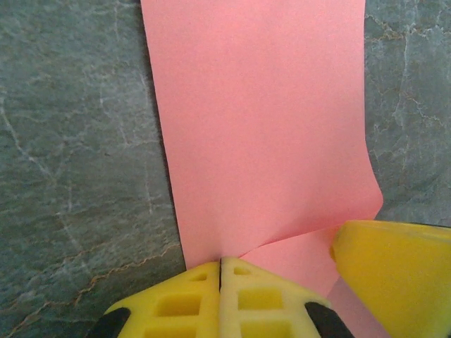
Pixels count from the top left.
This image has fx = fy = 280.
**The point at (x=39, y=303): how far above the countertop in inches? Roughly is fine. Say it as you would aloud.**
zero inches

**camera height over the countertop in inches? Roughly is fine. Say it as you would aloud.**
three inches

